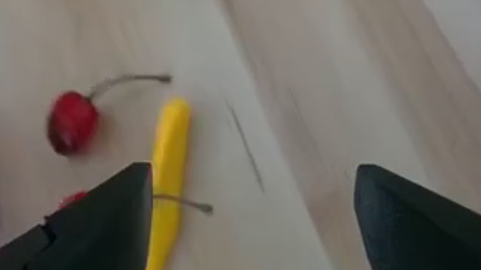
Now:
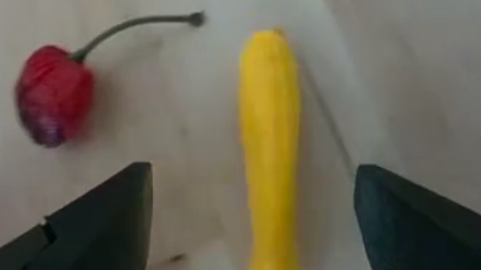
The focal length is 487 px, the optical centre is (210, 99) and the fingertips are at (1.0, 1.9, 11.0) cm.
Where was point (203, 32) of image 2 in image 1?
[167, 86]
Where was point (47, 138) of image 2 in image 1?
[65, 149]
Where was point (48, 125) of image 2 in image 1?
[67, 140]
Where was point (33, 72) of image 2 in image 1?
[61, 107]
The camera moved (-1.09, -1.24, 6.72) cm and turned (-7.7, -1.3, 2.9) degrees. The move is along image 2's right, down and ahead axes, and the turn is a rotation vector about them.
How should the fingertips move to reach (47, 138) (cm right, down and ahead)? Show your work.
In image 1: (65, 149)
Lens distortion: small
Without the rotation = (65, 149) rotated by (7.7, 1.3, -2.9) degrees = (79, 90)
Parallax in y = 90 - 138 = -48 px
Pixels from centre = 90 - 99 = -9 px
Depth = (focal length * move down - pixels from centre * move ahead) / parallax = (487 * (-1.24) - (-9) * 6.72) / (-48) = (-603.88 - (-60.48)) / (-48) = -543.4 / (-48) = 11.3 cm
Right of the camera = (x - centre x) * depth / focal length = (47 - 210) * 11.3 / 487 = -3.8 cm
Down from the camera = (y - centre y) * depth / focal length = (138 - 99) * 11.3 / 487 = 0.9 cm
From the fingertips = (right, down, depth) - fingertips = (-3.8, 0.9, 11.3) - (1.0, 1.9, 11.0) = (-4.8, -1.0, 0.3) cm
Between the fingers? maybe
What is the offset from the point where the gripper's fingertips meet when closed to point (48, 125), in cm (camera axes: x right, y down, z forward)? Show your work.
In image 1: (67, 140)
Lens distortion: small
Without the rotation = (67, 140) rotated by (7.7, 1.3, -2.9) degrees = (80, 81)
Parallax in y = 81 - 125 = -44 px
Pixels from centre = 81 - 99 = -18 px
Depth = (focal length * move down - pixels from centre * move ahead) / parallax = (487 * (-1.24) - (-18) * 6.72) / (-44) = (-603.88 - (-120.96)) / (-44) = -482.92 / (-44) = 11.0 cm
Right of the camera = (x - centre x) * depth / focal length = (48 - 210) * 11.0 / 487 = -3.7 cm
Down from the camera = (y - centre y) * depth / focal length = (125 - 99) * 11.0 / 487 = 0.6 cm
From the fingertips = (right, down, depth) - fingertips = (-3.7, 0.6, 11.0) - (1.0, 1.9, 11.0) = (-4.7, -1.3, 0.0) cm
Between the fingers? maybe
